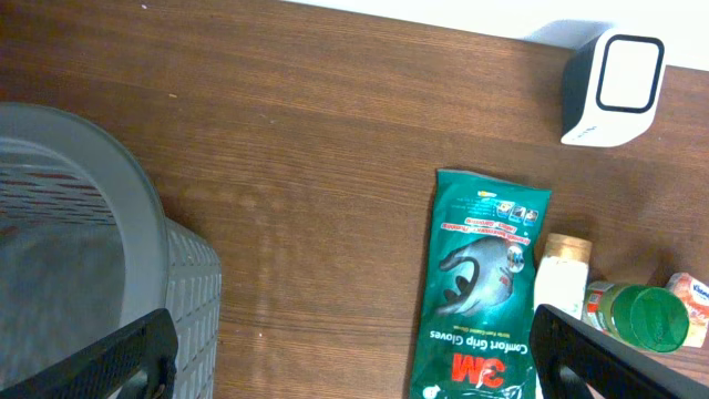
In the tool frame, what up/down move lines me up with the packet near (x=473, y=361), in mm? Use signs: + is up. -269
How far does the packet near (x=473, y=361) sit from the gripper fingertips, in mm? 368
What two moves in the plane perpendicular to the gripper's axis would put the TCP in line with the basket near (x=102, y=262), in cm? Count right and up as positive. [-28.2, -16.4]
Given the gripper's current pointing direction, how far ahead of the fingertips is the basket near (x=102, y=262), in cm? 25.4
